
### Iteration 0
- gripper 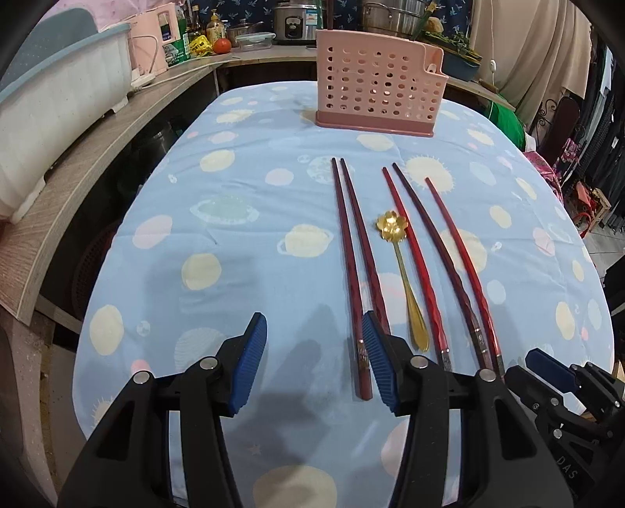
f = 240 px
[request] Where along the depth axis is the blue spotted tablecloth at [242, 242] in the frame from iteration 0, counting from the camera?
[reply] About 19.4 centimetres.
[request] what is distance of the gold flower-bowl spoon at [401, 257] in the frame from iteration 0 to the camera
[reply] About 18.8 centimetres.

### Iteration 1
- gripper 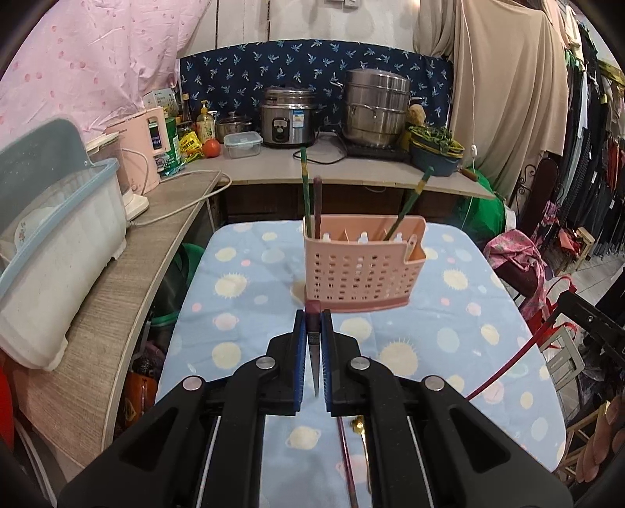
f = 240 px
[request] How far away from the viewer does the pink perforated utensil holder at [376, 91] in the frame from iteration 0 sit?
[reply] About 25.9 centimetres.
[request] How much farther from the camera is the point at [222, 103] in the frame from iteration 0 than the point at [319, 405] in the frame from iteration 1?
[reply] 12.1 centimetres.
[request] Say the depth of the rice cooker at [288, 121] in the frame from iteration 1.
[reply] About 85.0 centimetres.
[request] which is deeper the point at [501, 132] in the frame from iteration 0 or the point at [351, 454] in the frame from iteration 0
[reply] The point at [501, 132] in the frame from iteration 0.
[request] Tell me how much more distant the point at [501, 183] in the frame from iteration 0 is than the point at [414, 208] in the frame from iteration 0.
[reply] About 3.5 centimetres.
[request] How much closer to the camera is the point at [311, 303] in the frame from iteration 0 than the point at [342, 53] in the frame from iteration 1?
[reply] 70.0 centimetres.
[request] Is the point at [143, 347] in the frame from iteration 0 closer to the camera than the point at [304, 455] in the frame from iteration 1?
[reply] Yes.
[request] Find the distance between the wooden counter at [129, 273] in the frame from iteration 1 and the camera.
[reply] About 34.0 centimetres.
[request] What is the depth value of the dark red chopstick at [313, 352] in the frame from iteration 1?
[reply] About 12.3 centimetres.
